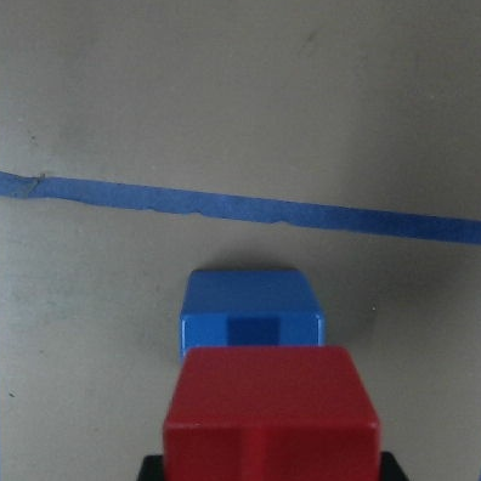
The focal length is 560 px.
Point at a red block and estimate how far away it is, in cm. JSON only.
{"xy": [272, 426], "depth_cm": 12.5}
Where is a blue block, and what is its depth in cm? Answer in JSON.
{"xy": [235, 307], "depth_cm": 19.5}
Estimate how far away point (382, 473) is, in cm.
14.0
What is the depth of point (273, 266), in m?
0.23
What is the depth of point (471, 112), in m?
0.21
